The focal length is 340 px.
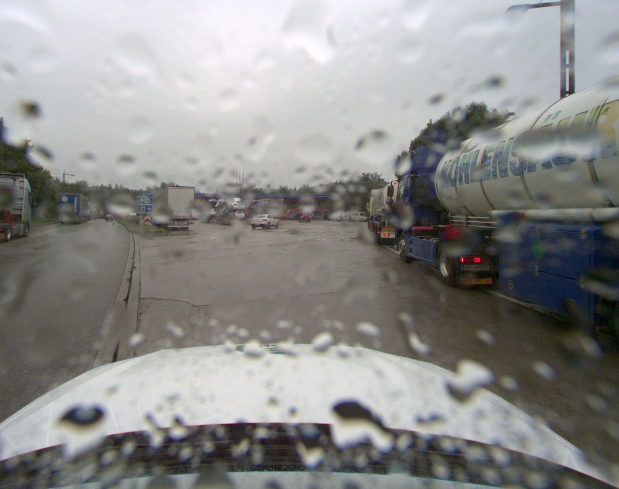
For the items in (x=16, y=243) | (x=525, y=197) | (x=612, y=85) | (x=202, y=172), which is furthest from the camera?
(x=202, y=172)

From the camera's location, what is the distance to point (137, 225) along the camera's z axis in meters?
29.2

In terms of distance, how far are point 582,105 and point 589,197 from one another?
1.16m

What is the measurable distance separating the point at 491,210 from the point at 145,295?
647 cm

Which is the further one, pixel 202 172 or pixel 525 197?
pixel 202 172

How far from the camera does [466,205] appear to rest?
787cm

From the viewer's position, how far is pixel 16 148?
27.0 metres

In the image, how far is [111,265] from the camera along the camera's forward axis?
30.4ft

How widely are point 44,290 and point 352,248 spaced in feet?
37.7

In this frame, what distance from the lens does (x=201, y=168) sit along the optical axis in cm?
3024

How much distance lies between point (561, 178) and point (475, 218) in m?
3.15

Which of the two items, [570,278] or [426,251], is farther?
[426,251]

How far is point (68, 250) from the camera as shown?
41.0 metres

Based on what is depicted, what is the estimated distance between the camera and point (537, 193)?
217 inches

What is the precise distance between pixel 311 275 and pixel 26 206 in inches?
832

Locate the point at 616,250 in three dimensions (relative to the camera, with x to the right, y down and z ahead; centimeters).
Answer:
(324, 4, 429)

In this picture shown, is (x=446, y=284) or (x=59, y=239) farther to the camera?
(x=59, y=239)

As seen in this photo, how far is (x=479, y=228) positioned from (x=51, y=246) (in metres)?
48.6

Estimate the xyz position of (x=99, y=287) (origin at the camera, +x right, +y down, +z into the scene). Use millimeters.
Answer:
(-4344, 884, 6615)

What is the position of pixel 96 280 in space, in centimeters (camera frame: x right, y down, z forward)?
(-481, 83, 723)

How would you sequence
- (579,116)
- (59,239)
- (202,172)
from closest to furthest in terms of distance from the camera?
1. (579,116)
2. (202,172)
3. (59,239)

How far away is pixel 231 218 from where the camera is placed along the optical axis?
4415 centimetres

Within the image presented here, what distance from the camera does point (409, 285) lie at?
25.4ft
